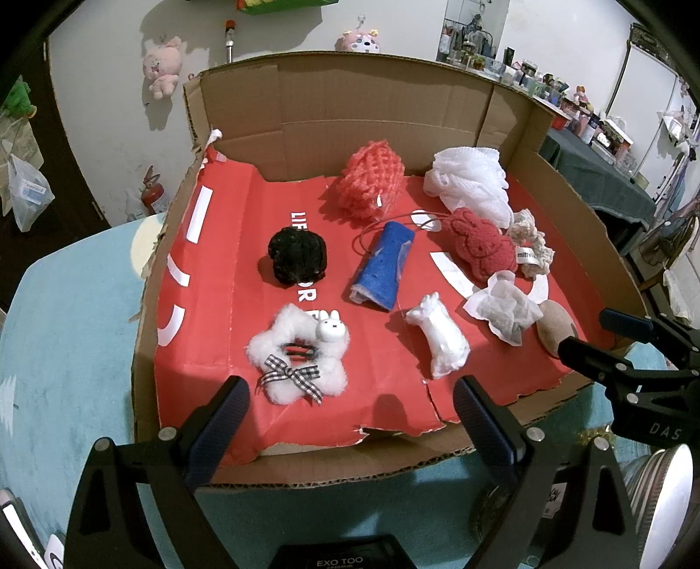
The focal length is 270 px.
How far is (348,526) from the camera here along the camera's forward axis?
0.112m

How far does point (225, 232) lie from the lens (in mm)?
177

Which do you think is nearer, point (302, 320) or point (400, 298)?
point (302, 320)

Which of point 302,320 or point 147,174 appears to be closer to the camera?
point 302,320

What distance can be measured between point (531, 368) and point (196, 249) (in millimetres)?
254

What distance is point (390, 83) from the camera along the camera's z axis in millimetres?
177

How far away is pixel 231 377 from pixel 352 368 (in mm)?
78

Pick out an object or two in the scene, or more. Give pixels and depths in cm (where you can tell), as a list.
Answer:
- small white plush (440, 335): 14.9 cm
- red mesh sponge (372, 179)
- open cardboard box (350, 105): 19.3 cm
- white bath pouf (470, 181): 20.2 cm
- red bunny plush (479, 249): 18.9 cm
- blue roll (384, 267): 17.8 cm

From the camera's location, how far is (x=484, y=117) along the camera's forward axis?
0.210 m

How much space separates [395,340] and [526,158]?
27.8 centimetres

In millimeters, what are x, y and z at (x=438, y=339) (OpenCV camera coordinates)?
(51, 21, 148)

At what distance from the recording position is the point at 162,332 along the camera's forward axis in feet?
0.366

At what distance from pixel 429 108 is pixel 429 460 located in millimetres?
281

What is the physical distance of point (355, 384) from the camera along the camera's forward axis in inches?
6.01

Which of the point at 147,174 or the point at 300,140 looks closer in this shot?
the point at 300,140

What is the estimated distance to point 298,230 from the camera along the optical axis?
0.175 meters

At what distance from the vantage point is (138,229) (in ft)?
0.710

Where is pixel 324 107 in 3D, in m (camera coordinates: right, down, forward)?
(-0.024, -0.175, 0.192)
